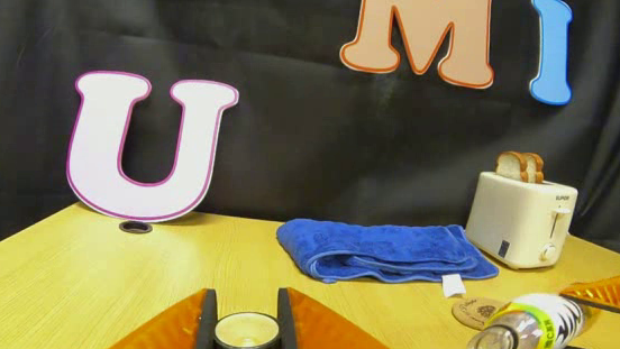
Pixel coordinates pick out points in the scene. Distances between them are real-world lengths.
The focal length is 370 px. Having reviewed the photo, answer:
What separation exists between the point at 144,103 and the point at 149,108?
1.5cm

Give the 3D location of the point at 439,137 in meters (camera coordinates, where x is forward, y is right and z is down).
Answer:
(0.671, 0.256, -0.075)

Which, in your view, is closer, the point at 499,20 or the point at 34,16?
the point at 34,16

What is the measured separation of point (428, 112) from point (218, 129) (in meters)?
0.395

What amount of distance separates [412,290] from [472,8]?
0.594 m

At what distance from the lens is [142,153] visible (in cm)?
61.6

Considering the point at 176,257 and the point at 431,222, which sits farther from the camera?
the point at 431,222

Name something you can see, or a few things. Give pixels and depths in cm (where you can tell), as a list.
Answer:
- toaster [522, 221]: 50.5 cm
- blue towel [383, 249]: 51.8 cm
- coaster [479, 311]: 38.1 cm
- teacup lid [246, 333]

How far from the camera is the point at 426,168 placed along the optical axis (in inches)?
27.22

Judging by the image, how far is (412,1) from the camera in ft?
1.912

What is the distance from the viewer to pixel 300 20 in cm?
58.3

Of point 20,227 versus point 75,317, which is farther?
point 20,227

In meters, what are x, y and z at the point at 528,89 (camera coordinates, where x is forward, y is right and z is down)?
(0.663, 0.486, -0.187)

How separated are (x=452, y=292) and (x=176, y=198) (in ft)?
1.488

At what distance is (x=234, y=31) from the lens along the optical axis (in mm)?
583

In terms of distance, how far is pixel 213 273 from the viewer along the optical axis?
42.3 cm

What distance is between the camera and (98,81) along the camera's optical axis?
559 millimetres

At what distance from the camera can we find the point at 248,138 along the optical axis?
639 mm
